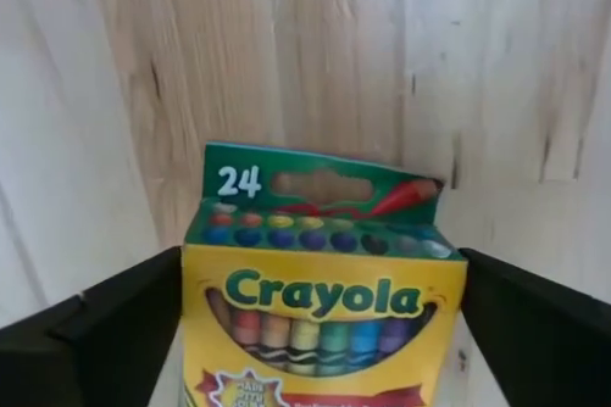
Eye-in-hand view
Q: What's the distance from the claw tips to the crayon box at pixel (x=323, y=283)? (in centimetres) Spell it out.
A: Two centimetres
